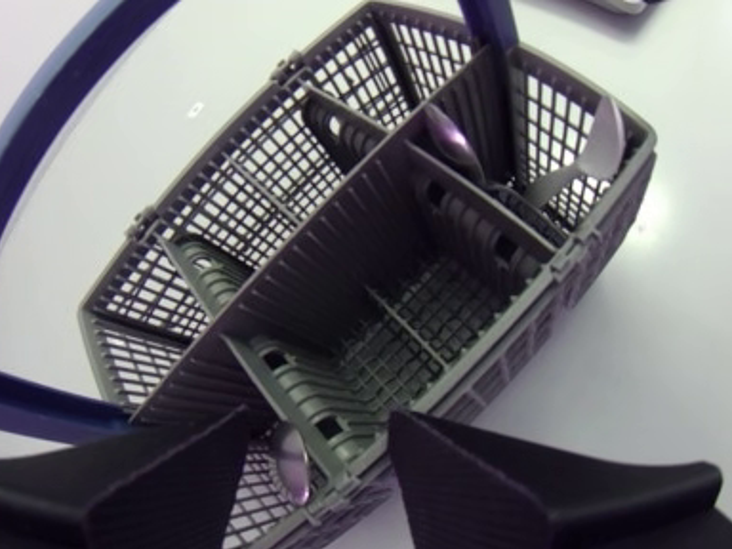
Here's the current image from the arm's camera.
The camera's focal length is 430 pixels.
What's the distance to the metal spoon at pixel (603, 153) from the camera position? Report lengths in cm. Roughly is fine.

12 cm

